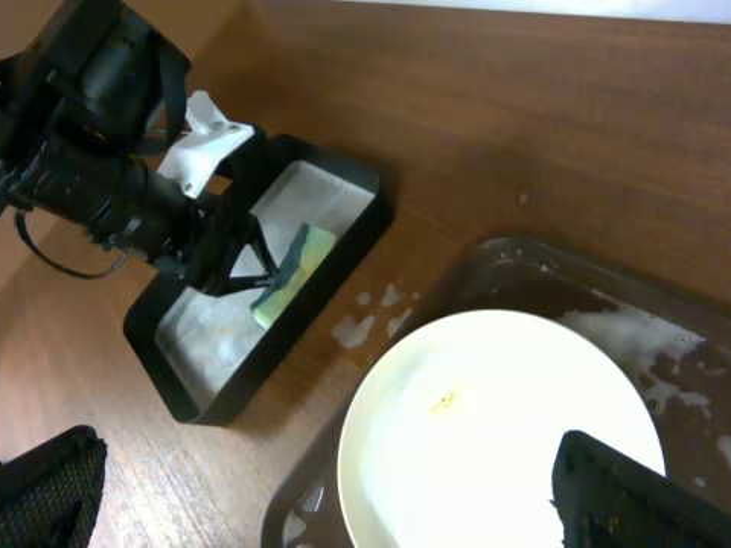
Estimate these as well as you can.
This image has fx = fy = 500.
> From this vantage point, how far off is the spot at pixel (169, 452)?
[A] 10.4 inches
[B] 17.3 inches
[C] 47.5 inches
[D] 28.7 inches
[B] 17.3 inches
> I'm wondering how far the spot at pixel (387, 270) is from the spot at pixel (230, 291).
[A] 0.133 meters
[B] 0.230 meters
[A] 0.133 meters
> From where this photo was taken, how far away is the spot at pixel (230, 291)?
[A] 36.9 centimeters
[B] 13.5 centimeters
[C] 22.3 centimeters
[A] 36.9 centimeters
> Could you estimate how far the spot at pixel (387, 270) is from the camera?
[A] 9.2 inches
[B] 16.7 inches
[B] 16.7 inches
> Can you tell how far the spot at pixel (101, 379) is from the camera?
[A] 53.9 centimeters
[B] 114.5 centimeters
[A] 53.9 centimeters
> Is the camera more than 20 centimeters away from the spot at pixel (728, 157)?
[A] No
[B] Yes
[B] Yes
